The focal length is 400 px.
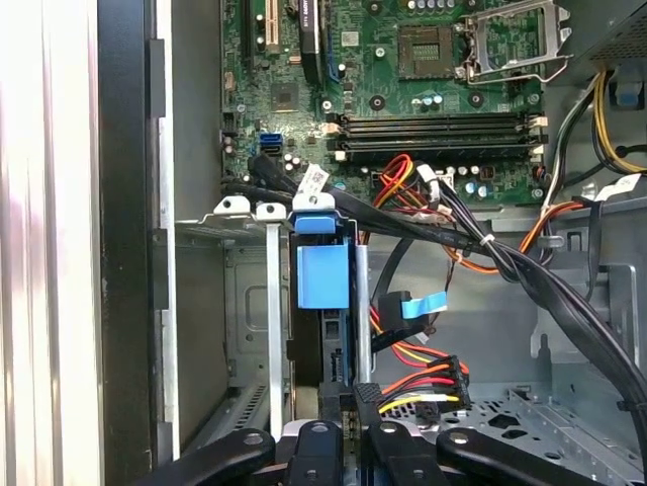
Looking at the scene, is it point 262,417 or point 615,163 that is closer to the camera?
point 262,417

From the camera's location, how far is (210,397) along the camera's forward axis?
257mm

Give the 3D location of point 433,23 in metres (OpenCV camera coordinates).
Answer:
(0.086, -0.172, 0.307)

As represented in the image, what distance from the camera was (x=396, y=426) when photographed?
0.115 metres

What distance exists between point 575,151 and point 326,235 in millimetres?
251

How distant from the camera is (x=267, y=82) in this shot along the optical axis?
0.310 metres

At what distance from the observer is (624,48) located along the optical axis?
0.843ft

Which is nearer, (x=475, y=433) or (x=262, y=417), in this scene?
(x=475, y=433)

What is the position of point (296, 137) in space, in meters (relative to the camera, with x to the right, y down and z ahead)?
(-0.019, -0.084, 0.308)

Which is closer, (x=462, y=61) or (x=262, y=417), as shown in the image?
(x=262, y=417)

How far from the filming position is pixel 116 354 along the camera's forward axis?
0.152 m

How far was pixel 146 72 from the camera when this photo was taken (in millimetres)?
154

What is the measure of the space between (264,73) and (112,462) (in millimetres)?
271

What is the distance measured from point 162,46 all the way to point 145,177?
0.054 m

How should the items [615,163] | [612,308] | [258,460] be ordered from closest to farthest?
[258,460], [615,163], [612,308]

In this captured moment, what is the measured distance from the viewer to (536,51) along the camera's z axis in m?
0.299

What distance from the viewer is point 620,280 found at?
28.9 cm

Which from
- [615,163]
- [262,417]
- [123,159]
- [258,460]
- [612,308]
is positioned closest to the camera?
[258,460]

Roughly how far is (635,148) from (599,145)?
2.03 inches

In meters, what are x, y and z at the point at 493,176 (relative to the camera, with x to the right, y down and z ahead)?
(0.128, -0.052, 0.296)

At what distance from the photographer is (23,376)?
1.096 ft

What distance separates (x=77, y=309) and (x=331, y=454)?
1.023 ft

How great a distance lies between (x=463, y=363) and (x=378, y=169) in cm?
16.6
